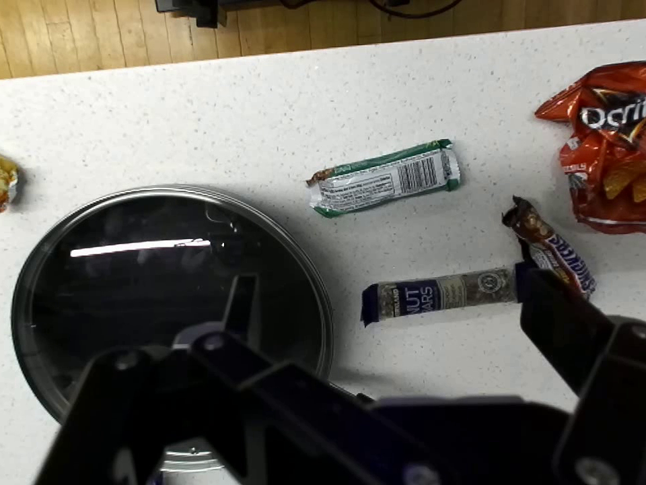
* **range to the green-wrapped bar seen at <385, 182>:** 426 millimeters
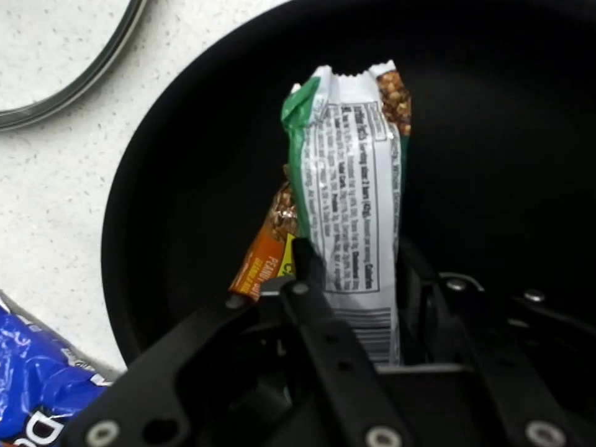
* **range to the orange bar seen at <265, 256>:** 231 millimeters
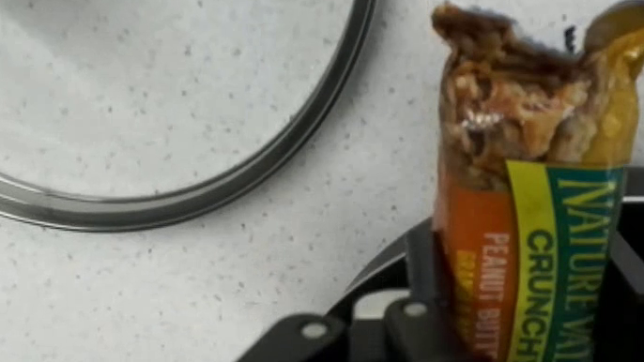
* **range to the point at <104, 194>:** 319 millimeters
